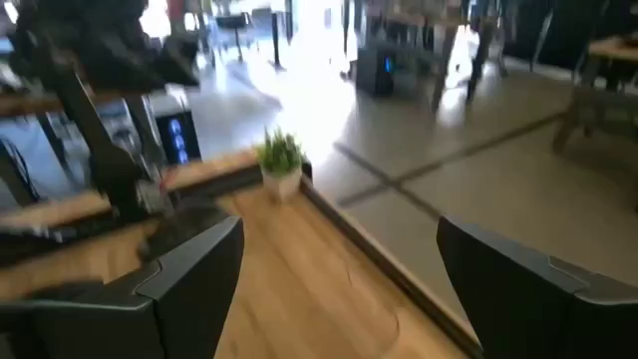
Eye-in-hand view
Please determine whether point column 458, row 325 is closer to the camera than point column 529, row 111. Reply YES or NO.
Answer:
YES
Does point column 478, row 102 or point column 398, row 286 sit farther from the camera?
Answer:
point column 478, row 102
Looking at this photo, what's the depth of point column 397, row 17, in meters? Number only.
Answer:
3.20
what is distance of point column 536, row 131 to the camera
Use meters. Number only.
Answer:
2.93
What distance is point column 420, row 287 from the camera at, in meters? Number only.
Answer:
0.54
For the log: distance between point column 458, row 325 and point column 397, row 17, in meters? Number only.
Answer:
3.33
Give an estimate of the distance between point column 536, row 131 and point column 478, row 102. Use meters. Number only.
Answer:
0.75
